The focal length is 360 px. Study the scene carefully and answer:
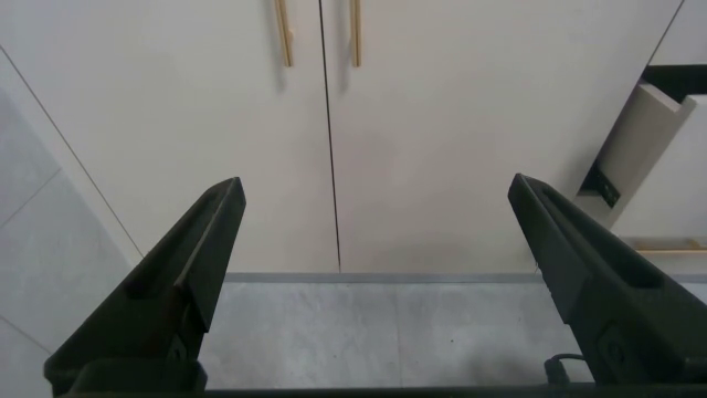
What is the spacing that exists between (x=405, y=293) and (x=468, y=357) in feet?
0.61

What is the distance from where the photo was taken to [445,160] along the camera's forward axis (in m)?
0.55

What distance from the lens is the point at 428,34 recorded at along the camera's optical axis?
0.42 meters

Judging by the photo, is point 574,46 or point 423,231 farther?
point 423,231

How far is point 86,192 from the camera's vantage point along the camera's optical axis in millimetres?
606

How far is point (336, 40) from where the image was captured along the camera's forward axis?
42.7 centimetres

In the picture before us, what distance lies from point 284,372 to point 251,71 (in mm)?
562

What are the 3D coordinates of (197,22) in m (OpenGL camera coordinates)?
(-0.179, 0.208, -0.416)

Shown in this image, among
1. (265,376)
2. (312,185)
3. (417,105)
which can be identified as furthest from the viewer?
(265,376)

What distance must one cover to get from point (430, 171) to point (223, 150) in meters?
0.32

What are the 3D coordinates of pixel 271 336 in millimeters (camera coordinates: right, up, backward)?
(-170, -286, -760)

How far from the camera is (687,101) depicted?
0.40 metres

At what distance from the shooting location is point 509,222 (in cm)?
64.7

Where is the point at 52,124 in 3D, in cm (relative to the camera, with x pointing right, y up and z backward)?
(-43.2, 11.2, -51.5)

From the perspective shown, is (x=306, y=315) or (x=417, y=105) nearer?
(x=417, y=105)

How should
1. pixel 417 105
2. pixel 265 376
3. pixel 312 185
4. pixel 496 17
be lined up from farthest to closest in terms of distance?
pixel 265 376
pixel 312 185
pixel 417 105
pixel 496 17

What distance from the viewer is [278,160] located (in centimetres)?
55.3

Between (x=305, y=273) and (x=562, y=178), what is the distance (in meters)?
0.56

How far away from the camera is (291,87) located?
47.0cm

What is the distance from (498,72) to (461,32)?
0.246ft

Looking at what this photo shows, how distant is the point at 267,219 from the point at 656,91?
59.7 centimetres

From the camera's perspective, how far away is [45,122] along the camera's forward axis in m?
0.51

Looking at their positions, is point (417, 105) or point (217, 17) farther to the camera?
point (417, 105)
